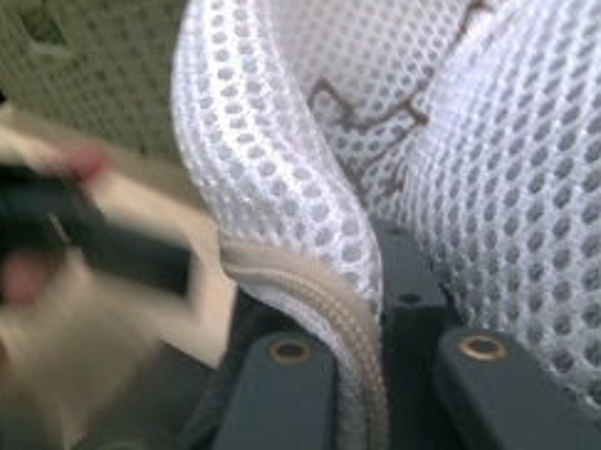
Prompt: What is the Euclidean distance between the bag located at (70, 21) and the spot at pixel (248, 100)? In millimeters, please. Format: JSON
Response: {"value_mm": 245}

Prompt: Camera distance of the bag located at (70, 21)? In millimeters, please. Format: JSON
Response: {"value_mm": 291}

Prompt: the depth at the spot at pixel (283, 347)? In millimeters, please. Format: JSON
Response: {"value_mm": 72}

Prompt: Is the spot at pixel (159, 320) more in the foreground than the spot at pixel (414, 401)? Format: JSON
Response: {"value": false}

